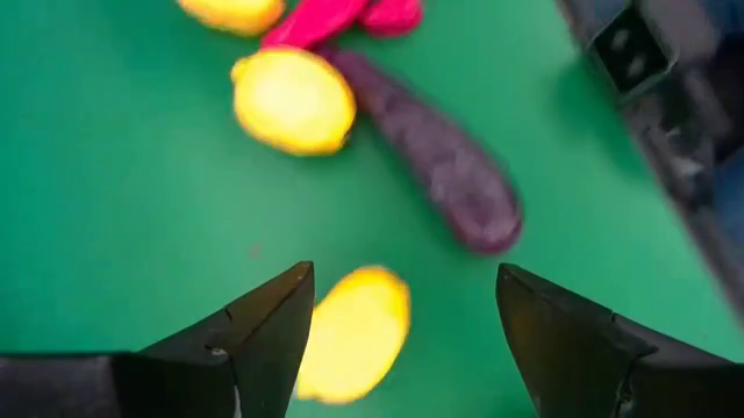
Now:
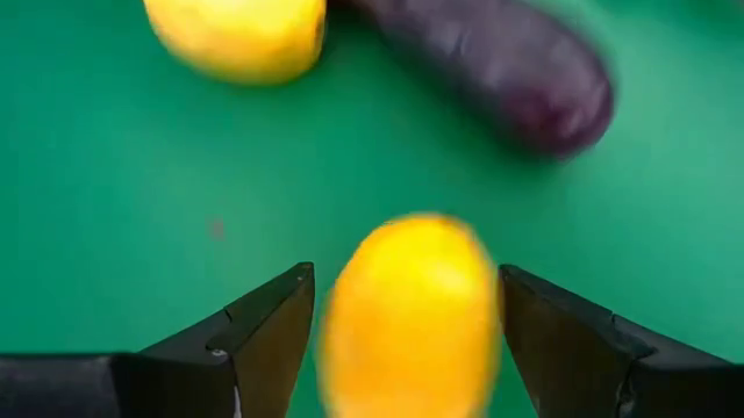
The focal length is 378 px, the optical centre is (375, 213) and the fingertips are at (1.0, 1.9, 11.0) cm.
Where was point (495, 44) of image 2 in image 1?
[454, 179]
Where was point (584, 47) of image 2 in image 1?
[509, 191]
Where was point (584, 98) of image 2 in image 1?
[503, 223]
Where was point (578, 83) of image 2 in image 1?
[500, 214]
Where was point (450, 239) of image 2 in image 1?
[395, 300]
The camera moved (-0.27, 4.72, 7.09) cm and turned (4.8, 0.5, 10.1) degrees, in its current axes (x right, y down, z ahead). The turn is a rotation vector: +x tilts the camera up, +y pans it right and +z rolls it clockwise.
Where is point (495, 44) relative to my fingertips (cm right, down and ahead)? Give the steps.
Same point in image 1: (454, 179)
Lens distortion: small
With the camera's turn undone = (454, 179) rotated by (-4.8, -0.5, -10.1) degrees = (446, 198)
Parallax in y = 198 − 44 = 154 px
Pixels from centre = 198 − 213 = -15 px
Depth = (focal length × move down − pixels from centre × move ahead) / parallax = (378 × 4.72 − (-15) × 7.09) / 154 = (1784.16 − (-106.35)) / 154 = 1890.51 / 154 = 12.3 cm
Right of the camera = (x − centre x) × depth / focal length = (495 − 375) × 12.3 / 378 = 3.9 cm
Down from the camera = (y − centre y) × depth / focal length = (44 − 213) × 12.3 / 378 = -5.5 cm
Offset = (right, down, depth) − fingertips = (3.9, -5.5, 12.3) − (1.0, 1.9, 11.0) = (2.9, -7.4, 1.3) cm
Is that point where the fingertips would close? no
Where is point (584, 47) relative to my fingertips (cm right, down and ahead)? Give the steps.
Same point in image 1: (509, 191)
Lens distortion: small
With the camera's turn undone = (509, 191) rotated by (-4.8, -0.5, -10.1) degrees = (502, 200)
Parallax in y = 200 − 47 = 153 px
Pixels from centre = 200 − 213 = -13 px
Depth = (focal length × move down − pixels from centre × move ahead) / parallax = (378 × 4.72 − (-13) × 7.09) / 153 = (1784.16 − (-92.17)) / 153 = 1876.33 / 153 = 12.3 cm
Right of the camera = (x − centre x) × depth / focal length = (584 − 375) × 12.3 / 378 = 6.8 cm
Down from the camera = (y − centre y) × depth / focal length = (47 − 213) × 12.3 / 378 = -5.4 cm
Offset = (right, down, depth) − fingertips = (6.8, -5.4, 12.3) − (1.0, 1.9, 11.0) = (5.8, -7.3, 1.3) cm
Is that point where the fingertips would close? no
